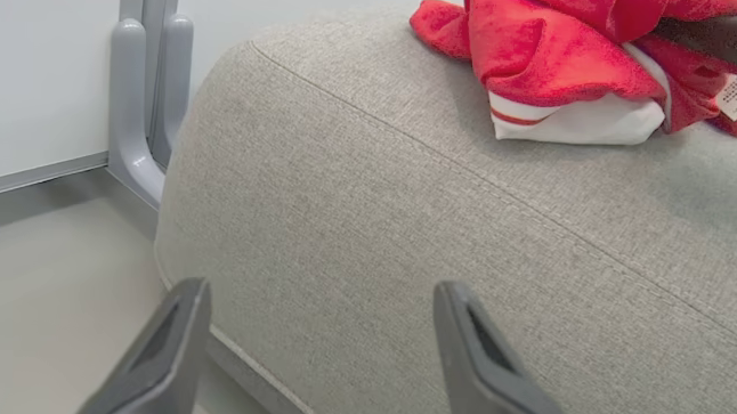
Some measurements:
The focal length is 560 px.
**Please tell me the depth of the seat at (601,332) as seen from the camera. Answer in centimeters.**
28.3 centimeters.

**Need to know the nearer one: the clothing at (567,25) or the point at (119,38).**
The clothing at (567,25).

**I'd like to know which is nearer the camera: the point at (138,151) or the point at (649,156).**
The point at (649,156).

**Guess how far the point at (605,106) is from the lens. Answer in centimeters.**
31.6 centimeters.

**Identify whichever of the point at (492,204) and the point at (378,16) lies farther from the camera.**
The point at (378,16).

**How far are the clothing at (567,25) and the seat at (601,332) from each other? Answer in centimeters.**
15.4 centimeters.

**So how far away from us is the point at (106,49) in this picture? Answer in centimeters.**
58.4 centimeters.

